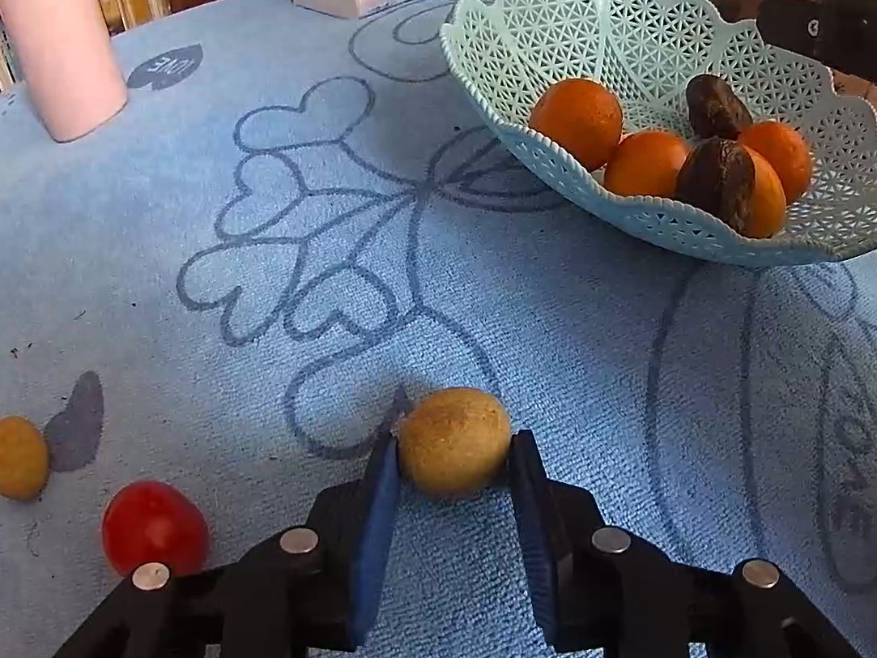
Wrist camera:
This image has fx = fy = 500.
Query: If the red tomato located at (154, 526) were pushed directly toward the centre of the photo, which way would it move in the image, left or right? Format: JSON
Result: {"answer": "right"}
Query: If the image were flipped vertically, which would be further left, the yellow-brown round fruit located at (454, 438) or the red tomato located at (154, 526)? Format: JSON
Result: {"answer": "the red tomato"}
